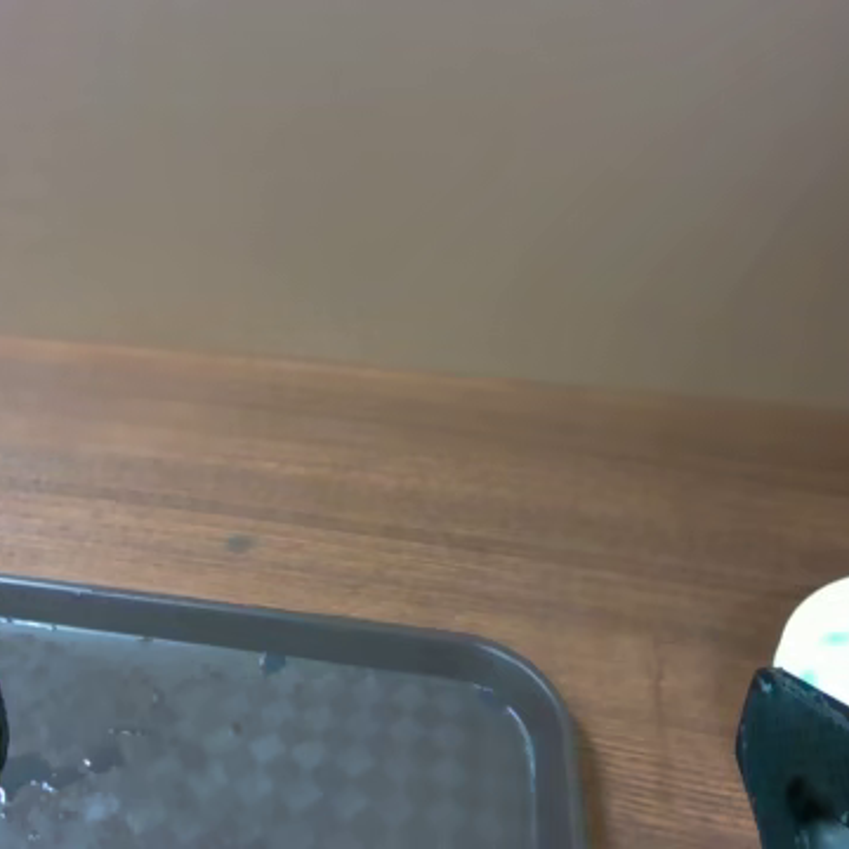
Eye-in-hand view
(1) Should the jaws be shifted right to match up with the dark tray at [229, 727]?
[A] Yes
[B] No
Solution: B
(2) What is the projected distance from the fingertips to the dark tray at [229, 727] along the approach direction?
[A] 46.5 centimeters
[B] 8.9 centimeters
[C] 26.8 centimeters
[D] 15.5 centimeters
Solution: D
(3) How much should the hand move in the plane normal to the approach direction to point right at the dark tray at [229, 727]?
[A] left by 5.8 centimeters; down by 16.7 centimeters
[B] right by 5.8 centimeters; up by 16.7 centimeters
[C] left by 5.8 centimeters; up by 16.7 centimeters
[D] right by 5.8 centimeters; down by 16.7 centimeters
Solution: A
